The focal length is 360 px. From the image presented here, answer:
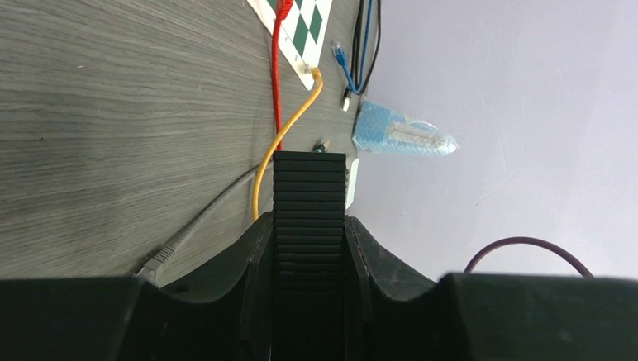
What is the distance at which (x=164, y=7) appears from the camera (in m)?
0.203

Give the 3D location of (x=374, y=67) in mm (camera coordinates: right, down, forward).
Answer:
(140, -286, 897)

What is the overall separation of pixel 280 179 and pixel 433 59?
84.0cm

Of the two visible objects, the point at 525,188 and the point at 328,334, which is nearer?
the point at 328,334

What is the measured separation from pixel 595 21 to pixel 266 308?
978 millimetres

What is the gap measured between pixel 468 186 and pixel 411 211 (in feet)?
0.498

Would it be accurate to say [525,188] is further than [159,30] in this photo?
Yes

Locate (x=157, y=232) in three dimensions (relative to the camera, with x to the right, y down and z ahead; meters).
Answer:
(-0.107, 0.034, 0.234)

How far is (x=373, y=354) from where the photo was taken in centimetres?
6.5

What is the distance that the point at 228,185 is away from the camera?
312 millimetres

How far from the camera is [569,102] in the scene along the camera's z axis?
2.615 ft

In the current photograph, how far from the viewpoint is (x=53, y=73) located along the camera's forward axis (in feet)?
0.492

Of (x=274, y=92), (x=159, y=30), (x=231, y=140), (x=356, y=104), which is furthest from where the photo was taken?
(x=356, y=104)

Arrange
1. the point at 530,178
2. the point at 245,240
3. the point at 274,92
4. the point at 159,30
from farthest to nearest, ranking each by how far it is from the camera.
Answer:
the point at 530,178 → the point at 274,92 → the point at 159,30 → the point at 245,240

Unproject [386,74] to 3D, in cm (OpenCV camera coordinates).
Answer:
(16.9, -26.6, 89.4)

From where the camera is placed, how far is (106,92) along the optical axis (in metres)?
0.177

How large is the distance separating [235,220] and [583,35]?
2.825ft

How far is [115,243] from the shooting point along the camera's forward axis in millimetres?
201

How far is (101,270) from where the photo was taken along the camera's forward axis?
7.66 inches

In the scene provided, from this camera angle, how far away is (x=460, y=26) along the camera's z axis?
835 mm

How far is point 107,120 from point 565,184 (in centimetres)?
93.3

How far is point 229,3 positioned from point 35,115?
167 millimetres

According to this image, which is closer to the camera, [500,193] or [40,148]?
[40,148]
